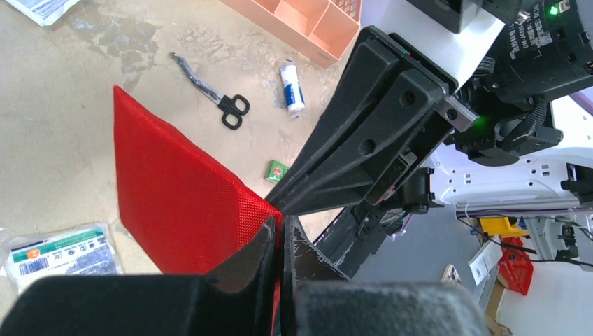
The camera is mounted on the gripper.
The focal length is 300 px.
The point at (x=358, y=87) is at a depth of 16 centimeters.
The distance separating the point at (x=358, y=87) and the point at (x=35, y=166) is roughly 37 centimeters.
As the crow flies, the point at (x=478, y=237) to the point at (x=527, y=82) is 90 centimeters.
The point at (x=359, y=152) appears at a camera distance of 17 centimeters.
In this image, the depth of the point at (x=478, y=237) is roughly 94 centimeters.
From the lens, the point at (x=527, y=82) is about 19 centimeters away.
The picture puts the point at (x=35, y=166) at a depth of 33 centimeters.
